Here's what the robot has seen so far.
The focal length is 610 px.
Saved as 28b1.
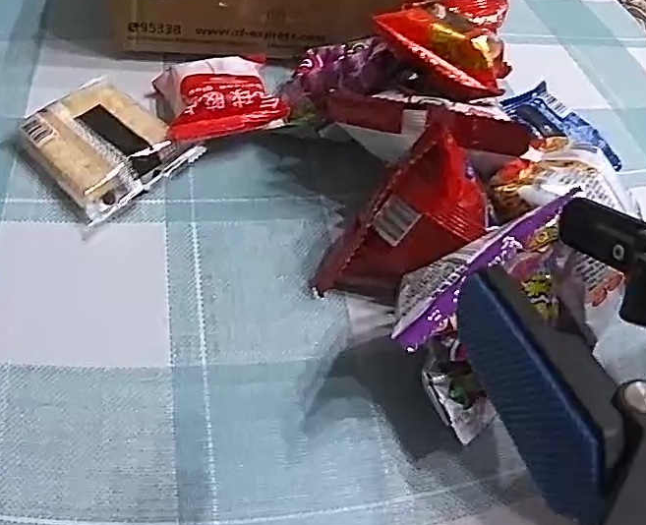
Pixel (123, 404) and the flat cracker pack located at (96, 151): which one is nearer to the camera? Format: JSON {"answer": "pixel (123, 404)"}
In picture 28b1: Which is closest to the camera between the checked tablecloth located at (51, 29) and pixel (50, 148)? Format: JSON {"answer": "pixel (50, 148)"}
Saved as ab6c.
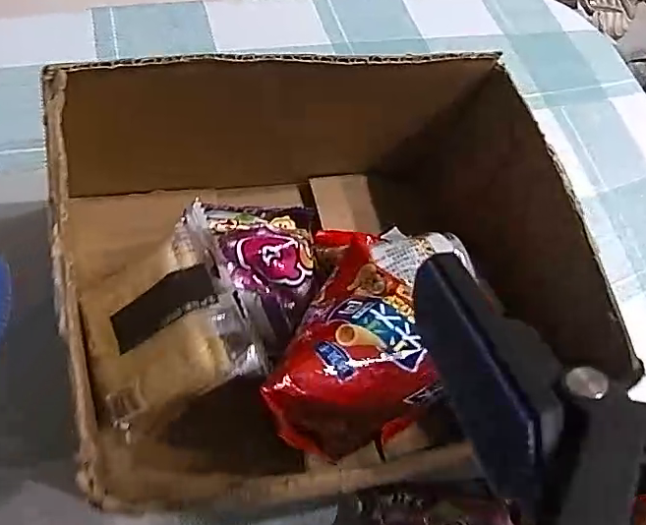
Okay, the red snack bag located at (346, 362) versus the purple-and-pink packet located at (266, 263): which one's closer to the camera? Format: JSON {"answer": "red snack bag"}
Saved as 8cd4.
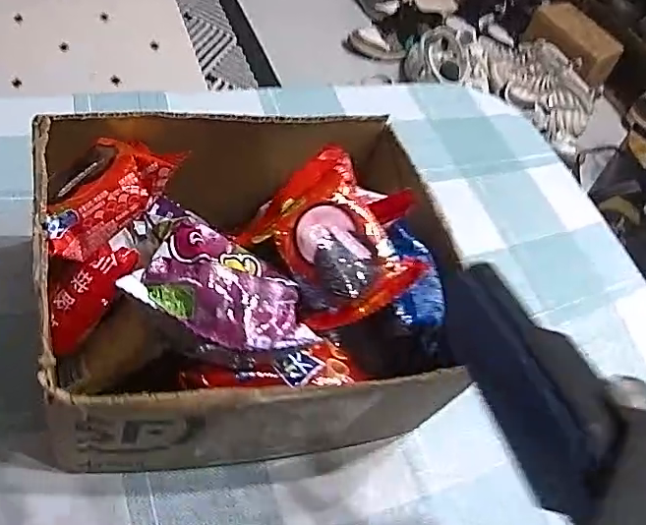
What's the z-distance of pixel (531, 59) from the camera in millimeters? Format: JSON {"answer_mm": 1719}
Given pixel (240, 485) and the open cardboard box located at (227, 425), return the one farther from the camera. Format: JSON {"answer": "pixel (240, 485)"}
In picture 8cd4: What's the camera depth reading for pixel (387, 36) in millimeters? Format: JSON {"answer_mm": 1732}
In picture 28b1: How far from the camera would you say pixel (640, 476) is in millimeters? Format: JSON {"answer_mm": 65}
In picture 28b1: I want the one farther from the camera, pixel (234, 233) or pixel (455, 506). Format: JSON {"answer": "pixel (234, 233)"}
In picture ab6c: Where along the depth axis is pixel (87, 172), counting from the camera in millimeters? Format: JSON {"answer_mm": 298}
